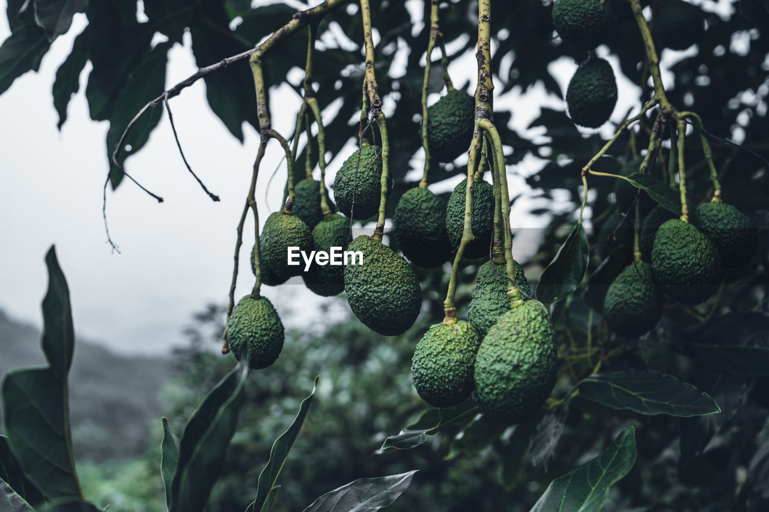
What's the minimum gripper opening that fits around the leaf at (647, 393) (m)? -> around 0.046 meters
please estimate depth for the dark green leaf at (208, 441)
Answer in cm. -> around 55.0 centimeters
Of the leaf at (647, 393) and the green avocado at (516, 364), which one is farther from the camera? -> the leaf
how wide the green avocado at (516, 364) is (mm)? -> around 64 millimeters
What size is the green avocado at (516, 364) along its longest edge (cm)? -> around 9.9 centimeters
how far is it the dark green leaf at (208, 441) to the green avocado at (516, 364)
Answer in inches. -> around 9.5 inches
